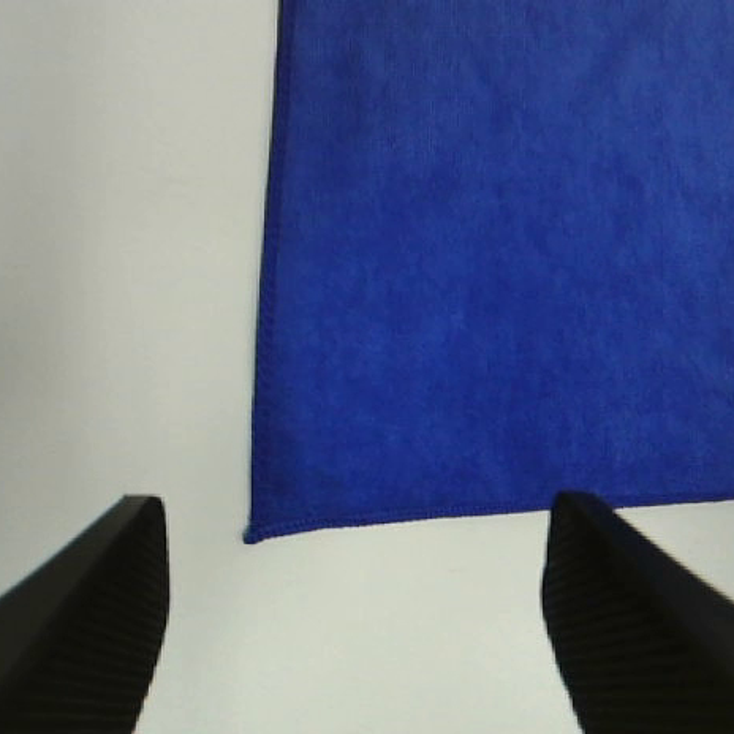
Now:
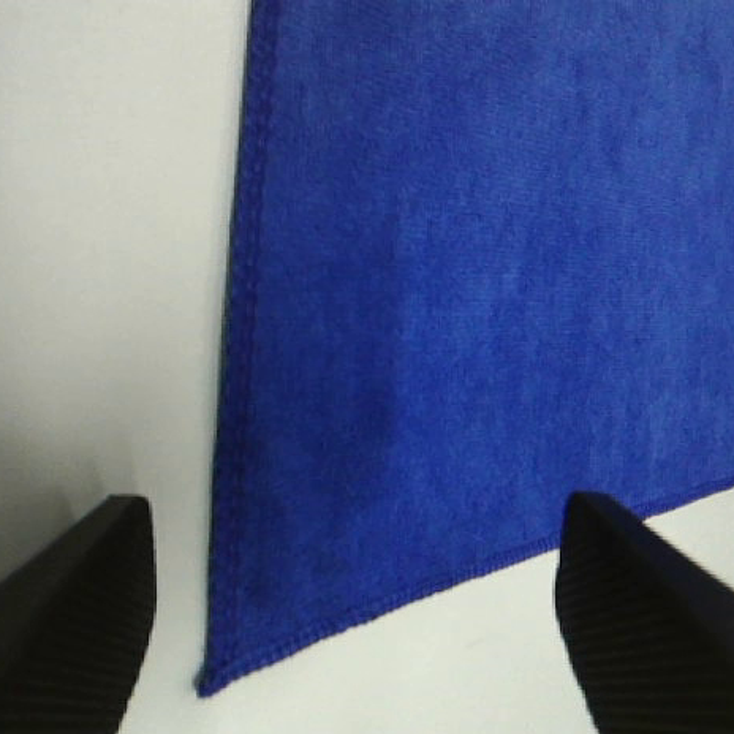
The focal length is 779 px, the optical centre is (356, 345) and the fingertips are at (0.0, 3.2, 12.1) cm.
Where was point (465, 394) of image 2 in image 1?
[428, 390]
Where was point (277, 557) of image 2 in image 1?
[293, 469]
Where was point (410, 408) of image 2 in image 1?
[384, 393]
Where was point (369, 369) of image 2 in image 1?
[351, 366]
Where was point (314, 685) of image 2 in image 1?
[321, 558]
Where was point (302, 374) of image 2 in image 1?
[305, 364]
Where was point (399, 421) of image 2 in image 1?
[376, 400]
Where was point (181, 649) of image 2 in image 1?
[233, 513]
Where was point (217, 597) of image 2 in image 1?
[255, 485]
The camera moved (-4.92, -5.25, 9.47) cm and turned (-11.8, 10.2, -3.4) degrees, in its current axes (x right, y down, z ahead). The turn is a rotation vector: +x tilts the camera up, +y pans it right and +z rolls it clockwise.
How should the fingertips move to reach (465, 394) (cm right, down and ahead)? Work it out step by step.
In image 1: (428, 390)
Lens distortion: small
Without the rotation = (428, 390) rotated by (11.8, -10.2, 3.4) degrees = (291, 228)
Parallax in x = 291 - 465 = -174 px
Pixels from centre = 291 - 356 = -65 px
Depth = (focal length * move right - pixels from centre * move ahead) / parallax = (779 * (-4.92) - (-65) * 9.47) / (-174) = (-3832.68 - (-615.55)) / (-174) = -3217.13 / (-174) = 18.5 cm
Right of the camera = (x - centre x) * depth / focal length = (465 - 356) * 18.5 / 779 = 2.6 cm
Down from the camera = (y - centre y) * depth / focal length = (394 - 345) * 18.5 / 779 = 1.2 cm
From the fingertips = (right, down, depth) - fingertips = (2.6, 1.2, 18.5) - (0.0, 3.2, 12.1) = (2.6, -2.0, 6.4) cm
Between the fingers? no
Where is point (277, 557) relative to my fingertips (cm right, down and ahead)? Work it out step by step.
In image 1: (293, 469)
Lens distortion: small
Without the rotation = (293, 469) rotated by (11.8, -10.2, 3.4) degrees = (148, 300)
Parallax in y = 300 - 557 = -257 px
Pixels from centre = 300 - 345 = -45 px
Depth = (focal length * move down - pixels from centre * move ahead) / parallax = (779 * (-5.25) - (-45) * 9.47) / (-257) = (-4089.75 - (-426.15)) / (-257) = -3663.6 / (-257) = 14.3 cm
Right of the camera = (x - centre x) * depth / focal length = (277 - 356) * 14.3 / 779 = -1.5 cm
Down from the camera = (y - centre y) * depth / focal length = (557 - 345) * 14.3 / 779 = 3.9 cm
From the fingertips = (right, down, depth) - fingertips = (-1.5, 3.9, 14.3) - (0.0, 3.2, 12.1) = (-1.5, 0.7, 2.2) cm
Between the fingers? no
